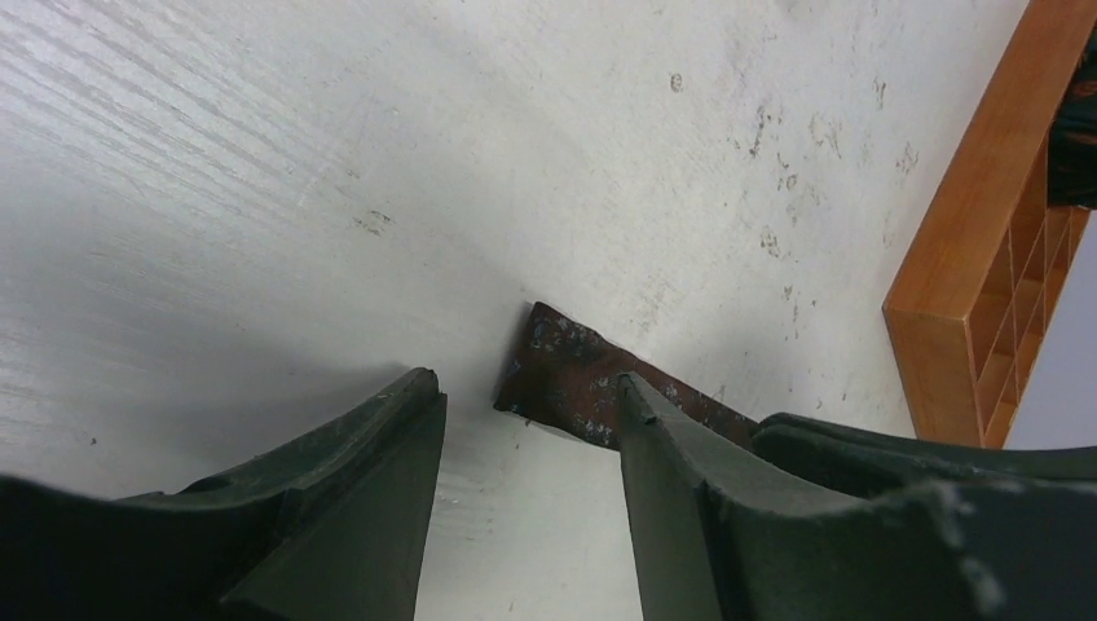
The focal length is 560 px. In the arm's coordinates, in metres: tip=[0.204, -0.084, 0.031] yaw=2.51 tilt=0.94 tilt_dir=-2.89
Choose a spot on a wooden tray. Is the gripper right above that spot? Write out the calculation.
Wooden tray: at (969, 307)
Going straight down, the gripper lands at: (471, 359)
Offset right in the picture: about 0.336 m
Offset up in the picture: about -0.018 m (as if seen from straight overhead; perspective puts the point's pixel above the landing spot)
Picture right, in the arm's axes = (cos(yaw), sin(yaw)) = (cos(2.51), sin(2.51)) = (-0.807, 0.590)
Picture up, in the arm's axes = (-sin(yaw), cos(yaw)) = (-0.590, -0.807)
Move = offset right * picture right + offset up * picture up = 0.336 * (-0.807, 0.590) + (-0.018) * (-0.590, -0.807) = (-0.261, 0.213) m
Goal = tip + move = (0.204, -0.084) + (-0.261, 0.213) = (-0.057, 0.129) m
Length of the move = sqrt((-0.261)^2 + 0.213^2) = 0.337 m
Lined up (within 0.02 m)? 0.337 >= 0.02, so no
